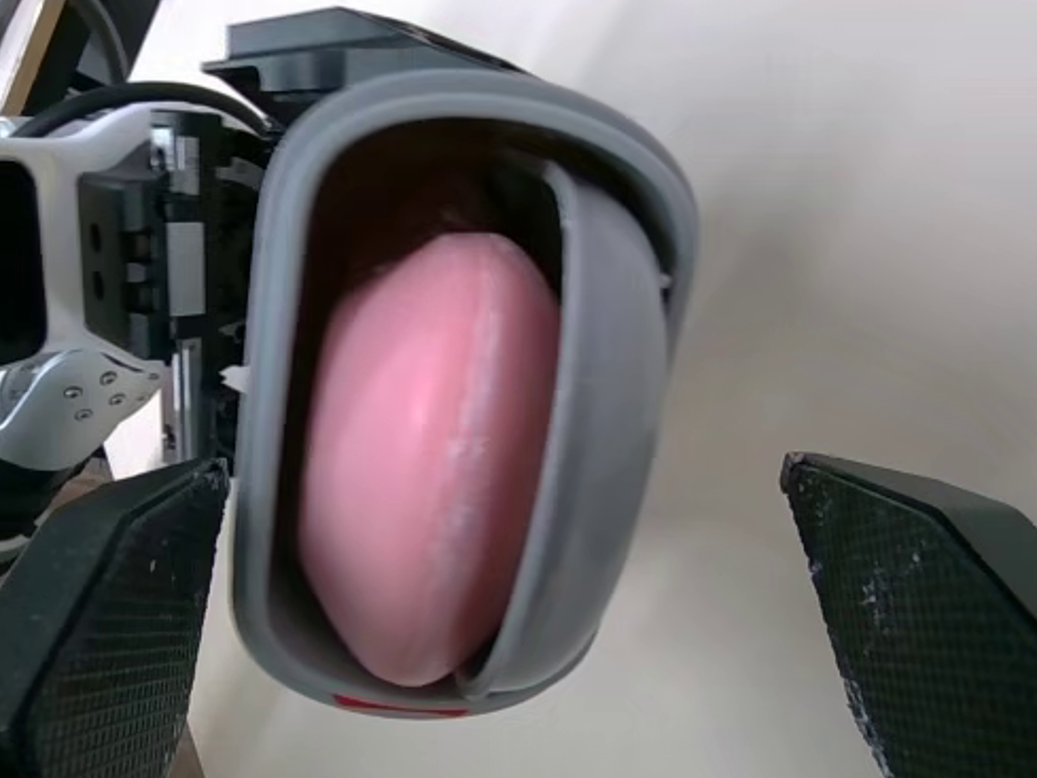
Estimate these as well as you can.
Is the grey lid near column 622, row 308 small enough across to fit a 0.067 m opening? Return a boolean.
True

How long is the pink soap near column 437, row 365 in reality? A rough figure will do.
0.04 m

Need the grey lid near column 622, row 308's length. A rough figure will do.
0.07 m

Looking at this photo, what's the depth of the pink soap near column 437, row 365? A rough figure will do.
0.07 m

